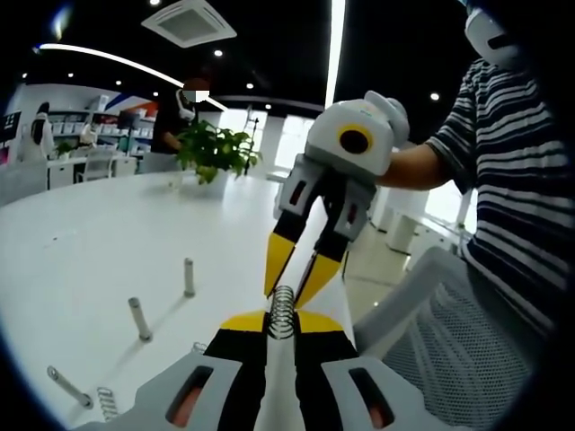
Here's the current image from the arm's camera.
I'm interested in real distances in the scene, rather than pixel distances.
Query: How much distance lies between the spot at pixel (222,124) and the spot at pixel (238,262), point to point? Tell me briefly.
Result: Approximately 219.4 inches.
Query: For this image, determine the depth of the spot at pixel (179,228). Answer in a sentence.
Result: It's roughly 16.5 inches from the lens.
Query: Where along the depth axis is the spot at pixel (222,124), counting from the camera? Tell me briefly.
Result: Around 188.1 inches.
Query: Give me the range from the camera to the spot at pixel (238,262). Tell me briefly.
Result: Approximately 13.7 inches.
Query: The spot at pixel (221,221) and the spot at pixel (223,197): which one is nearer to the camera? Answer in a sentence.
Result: The closer one is the spot at pixel (221,221).
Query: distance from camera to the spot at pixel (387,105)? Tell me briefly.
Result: About 4.8 inches from the camera.
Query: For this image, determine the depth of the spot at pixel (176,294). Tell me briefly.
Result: Close to 8.7 inches.
